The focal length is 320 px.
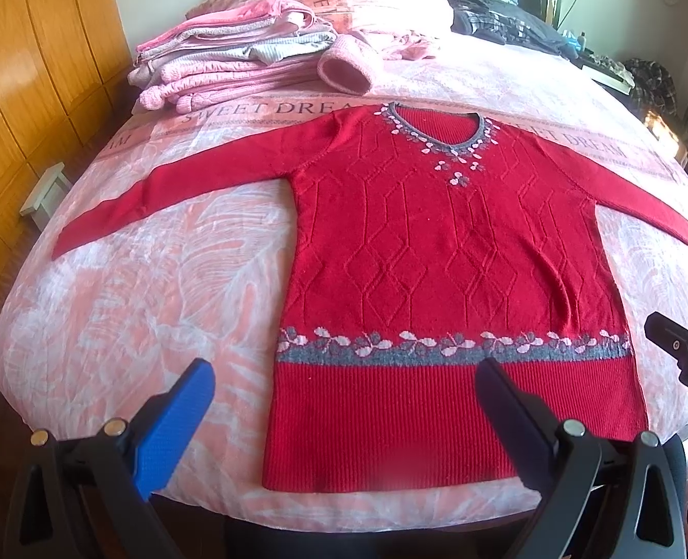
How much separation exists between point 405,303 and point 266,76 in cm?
57.3

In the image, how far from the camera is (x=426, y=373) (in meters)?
0.260

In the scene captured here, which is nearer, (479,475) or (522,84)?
(479,475)

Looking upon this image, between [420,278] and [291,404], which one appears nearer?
[291,404]

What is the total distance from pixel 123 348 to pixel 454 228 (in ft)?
1.305

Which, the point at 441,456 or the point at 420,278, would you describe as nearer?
the point at 441,456

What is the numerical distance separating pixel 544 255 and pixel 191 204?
45.9 cm

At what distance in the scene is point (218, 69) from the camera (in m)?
0.506

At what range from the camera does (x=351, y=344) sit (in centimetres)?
27.7

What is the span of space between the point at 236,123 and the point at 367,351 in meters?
0.471

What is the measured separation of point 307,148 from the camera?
17.58 inches

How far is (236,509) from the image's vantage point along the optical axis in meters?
0.206

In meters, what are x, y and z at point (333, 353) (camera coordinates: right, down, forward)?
(-0.009, 0.065, 0.272)

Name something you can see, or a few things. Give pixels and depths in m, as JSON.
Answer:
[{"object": "red sweater", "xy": [452, 257], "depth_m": 0.325}, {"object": "bed", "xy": [128, 329], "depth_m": 0.287}]

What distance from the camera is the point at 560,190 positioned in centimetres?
39.0

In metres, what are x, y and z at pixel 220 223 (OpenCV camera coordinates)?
(-0.153, -0.068, 0.364)

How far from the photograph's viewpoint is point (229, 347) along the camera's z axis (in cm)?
27.8

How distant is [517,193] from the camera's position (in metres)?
0.382
